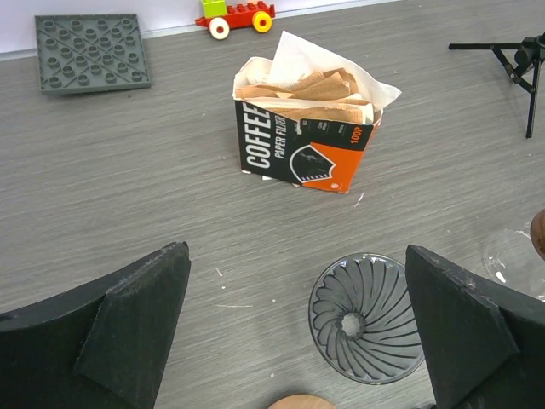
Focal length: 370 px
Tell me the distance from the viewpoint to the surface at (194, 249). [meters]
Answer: 0.42 m
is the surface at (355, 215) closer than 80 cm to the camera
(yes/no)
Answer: Yes
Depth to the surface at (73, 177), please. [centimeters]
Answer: 45 cm
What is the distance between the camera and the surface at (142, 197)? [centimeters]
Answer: 44 cm
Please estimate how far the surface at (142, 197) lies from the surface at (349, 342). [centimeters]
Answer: 28 cm
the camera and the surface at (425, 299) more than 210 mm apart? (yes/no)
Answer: No
